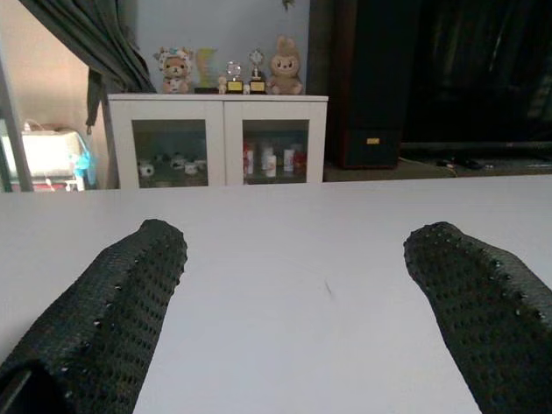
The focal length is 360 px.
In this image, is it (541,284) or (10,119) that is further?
(10,119)

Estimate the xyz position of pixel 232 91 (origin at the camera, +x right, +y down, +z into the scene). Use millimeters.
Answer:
(-164, -434, 1320)

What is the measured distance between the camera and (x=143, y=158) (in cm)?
115.8

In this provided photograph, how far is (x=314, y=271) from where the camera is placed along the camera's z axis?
44.9 cm

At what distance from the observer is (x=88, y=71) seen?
1259mm

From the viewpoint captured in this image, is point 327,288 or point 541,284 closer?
point 541,284

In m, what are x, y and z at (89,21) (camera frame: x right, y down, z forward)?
(-0.628, -0.627, 1.177)

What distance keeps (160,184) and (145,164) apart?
0.08 m

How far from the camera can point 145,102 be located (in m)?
1.08

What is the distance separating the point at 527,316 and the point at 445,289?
2.6 centimetres

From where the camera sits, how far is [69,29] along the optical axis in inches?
46.19

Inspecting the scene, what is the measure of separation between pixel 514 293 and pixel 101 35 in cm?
143.9

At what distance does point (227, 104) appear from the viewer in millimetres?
1131

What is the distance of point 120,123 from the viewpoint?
3.568 ft

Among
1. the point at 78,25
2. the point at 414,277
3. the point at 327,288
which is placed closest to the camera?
the point at 414,277

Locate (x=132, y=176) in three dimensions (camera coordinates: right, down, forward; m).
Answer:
(-0.468, -0.100, 1.147)

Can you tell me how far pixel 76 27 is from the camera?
1.18m

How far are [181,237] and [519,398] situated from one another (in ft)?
0.29

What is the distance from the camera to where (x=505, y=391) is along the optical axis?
0.07 m

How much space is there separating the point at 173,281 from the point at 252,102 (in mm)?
1104

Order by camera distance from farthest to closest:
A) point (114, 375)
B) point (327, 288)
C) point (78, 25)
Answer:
point (78, 25) → point (327, 288) → point (114, 375)

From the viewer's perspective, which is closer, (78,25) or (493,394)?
(493,394)
